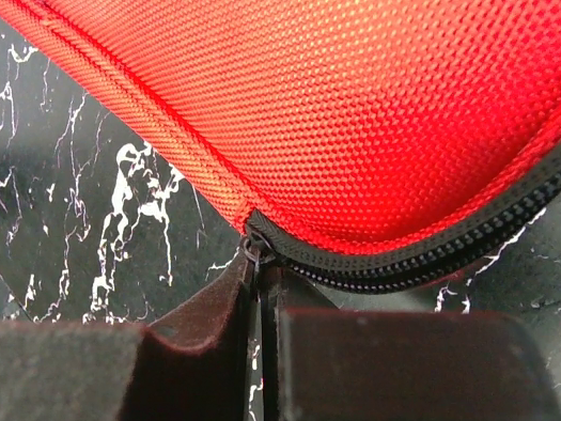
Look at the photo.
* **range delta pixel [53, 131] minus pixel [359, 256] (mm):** 190
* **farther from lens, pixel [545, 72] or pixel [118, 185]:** pixel [118, 185]
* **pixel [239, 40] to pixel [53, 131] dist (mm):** 227
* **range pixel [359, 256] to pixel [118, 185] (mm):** 206
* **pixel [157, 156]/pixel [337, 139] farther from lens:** pixel [157, 156]
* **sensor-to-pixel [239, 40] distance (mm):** 135
